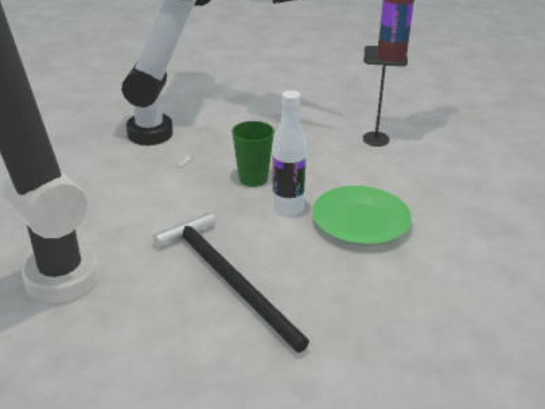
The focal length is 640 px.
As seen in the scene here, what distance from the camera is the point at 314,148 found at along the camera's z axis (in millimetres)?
1383

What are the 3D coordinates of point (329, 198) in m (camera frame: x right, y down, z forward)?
(0.106, -0.011, 1.199)

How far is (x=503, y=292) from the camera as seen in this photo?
1015mm

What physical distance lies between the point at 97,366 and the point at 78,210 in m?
0.222

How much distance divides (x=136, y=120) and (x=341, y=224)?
1.715 ft

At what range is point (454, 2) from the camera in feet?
7.375

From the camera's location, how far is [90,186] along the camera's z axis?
125.3cm

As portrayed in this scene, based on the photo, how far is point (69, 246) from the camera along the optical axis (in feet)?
3.179

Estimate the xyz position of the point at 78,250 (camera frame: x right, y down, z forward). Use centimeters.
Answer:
(-30.1, 7.2, 100.2)

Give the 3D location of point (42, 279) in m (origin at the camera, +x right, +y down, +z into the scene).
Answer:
(-0.348, 0.113, 0.979)

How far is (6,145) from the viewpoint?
2.767 feet

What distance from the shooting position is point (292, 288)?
1.018 metres

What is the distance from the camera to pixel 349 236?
1.117 meters

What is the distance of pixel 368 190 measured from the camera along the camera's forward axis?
4.000 feet
